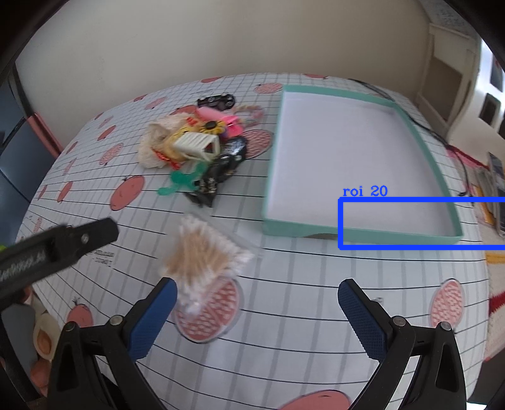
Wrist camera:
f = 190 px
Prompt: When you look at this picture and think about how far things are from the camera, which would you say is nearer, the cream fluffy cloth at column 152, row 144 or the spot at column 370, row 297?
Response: spot at column 370, row 297

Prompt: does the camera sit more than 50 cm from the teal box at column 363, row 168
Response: No.

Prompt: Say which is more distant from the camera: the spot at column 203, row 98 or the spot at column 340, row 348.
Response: spot at column 203, row 98

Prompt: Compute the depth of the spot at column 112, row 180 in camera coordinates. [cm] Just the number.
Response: 28.2

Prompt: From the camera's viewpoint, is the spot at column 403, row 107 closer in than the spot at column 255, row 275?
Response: No.

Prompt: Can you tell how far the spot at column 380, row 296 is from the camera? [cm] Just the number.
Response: 14.7

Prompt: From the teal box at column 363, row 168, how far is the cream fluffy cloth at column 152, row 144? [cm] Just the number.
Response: 32.5

